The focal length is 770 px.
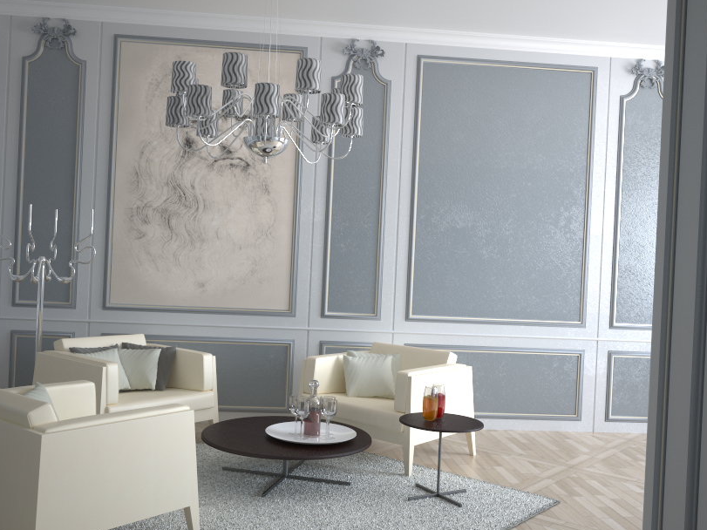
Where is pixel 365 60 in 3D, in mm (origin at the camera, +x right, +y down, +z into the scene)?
(83, -1406, 5308)

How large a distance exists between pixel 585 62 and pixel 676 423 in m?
4.08

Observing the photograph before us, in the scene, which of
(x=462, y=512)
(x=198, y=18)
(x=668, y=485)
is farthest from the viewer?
(x=198, y=18)

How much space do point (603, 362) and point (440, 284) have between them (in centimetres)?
130

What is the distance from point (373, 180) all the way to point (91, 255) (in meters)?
1.97

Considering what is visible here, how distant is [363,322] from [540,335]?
49.4 inches

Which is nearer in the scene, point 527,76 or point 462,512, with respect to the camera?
point 462,512

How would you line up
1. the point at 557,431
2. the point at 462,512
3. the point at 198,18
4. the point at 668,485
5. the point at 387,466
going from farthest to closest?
the point at 557,431
the point at 198,18
the point at 387,466
the point at 462,512
the point at 668,485

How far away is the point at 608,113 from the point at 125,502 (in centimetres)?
426

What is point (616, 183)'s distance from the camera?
18.2 ft

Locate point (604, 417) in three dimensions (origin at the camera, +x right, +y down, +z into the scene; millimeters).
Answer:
(1782, 1087, 5571)

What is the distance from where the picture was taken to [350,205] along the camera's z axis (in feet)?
17.4

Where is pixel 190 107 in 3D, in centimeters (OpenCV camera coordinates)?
(-74, -72, 349)

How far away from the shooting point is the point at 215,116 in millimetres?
4124

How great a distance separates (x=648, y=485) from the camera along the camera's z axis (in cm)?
207

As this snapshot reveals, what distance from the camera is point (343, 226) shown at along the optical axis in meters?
5.31

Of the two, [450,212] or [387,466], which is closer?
[387,466]

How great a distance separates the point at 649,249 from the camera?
5586 mm

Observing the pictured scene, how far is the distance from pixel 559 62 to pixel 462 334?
79.9 inches

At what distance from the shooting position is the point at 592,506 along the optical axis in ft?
12.6

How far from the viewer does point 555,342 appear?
5516 mm

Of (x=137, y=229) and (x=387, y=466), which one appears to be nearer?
(x=387, y=466)

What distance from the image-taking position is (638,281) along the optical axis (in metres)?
5.58
